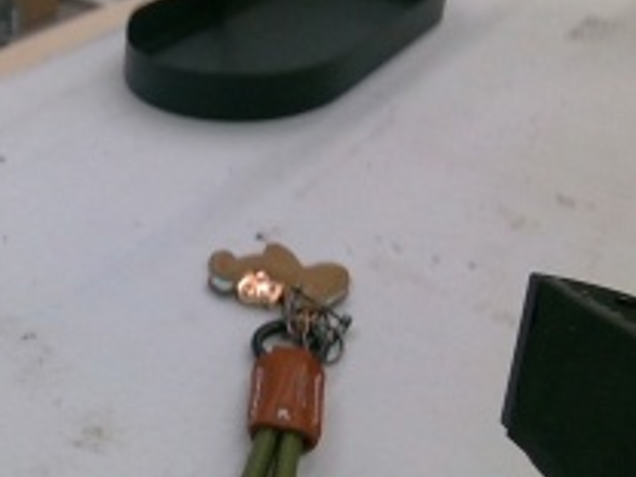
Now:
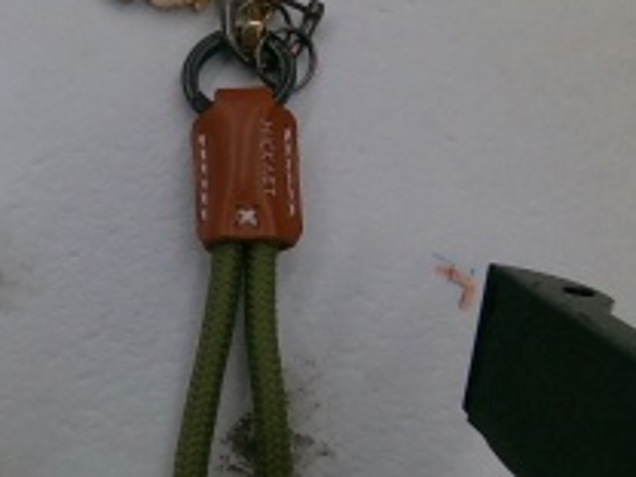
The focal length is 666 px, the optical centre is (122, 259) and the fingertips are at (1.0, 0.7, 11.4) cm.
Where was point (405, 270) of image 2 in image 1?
out of view
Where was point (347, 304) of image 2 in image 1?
out of view
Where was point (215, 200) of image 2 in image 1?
[263, 403]
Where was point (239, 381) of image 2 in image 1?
out of view
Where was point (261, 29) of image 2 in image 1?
[308, 321]
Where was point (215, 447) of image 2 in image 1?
out of view
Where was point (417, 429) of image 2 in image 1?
out of view
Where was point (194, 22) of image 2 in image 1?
[265, 315]
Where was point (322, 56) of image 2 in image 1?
[348, 350]
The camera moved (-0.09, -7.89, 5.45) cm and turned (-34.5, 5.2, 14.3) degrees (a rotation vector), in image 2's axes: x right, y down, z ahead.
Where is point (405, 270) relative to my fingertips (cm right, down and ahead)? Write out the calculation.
Match in image 1: out of view, so can't triangulate
Depth ≈ 15.0 cm
Right of the camera = (x - centre x) × depth / focal length = (405 - 122) × 15.0 / 666 = 6.4 cm
Down from the camera = (y - centre y) × depth / focal length = (270 - 259) × 15.0 / 666 = 0.2 cm
From the fingertips = (right, down, depth) - fingertips = (6.4, 0.2, 15.0) - (1.0, 0.7, 11.4) = (5.4, -0.5, 3.6) cm
Would closing now pinch that exact spot? no
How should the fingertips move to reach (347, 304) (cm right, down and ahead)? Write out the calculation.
Match in image 1: out of view, so can't triangulate
Depth ≈ 15.0 cm
Right of the camera = (x - centre x) × depth / focal length = (347 - 122) × 15.0 / 666 = 5.1 cm
Down from the camera = (y - centre y) × depth / focal length = (304 - 259) × 15.0 / 666 = 1.0 cm
From the fingertips = (right, down, depth) - fingertips = (5.1, 1.0, 15.0) - (1.0, 0.7, 11.4) = (4.1, 0.3, 3.6) cm
Would closing now pinch that exact spot? no
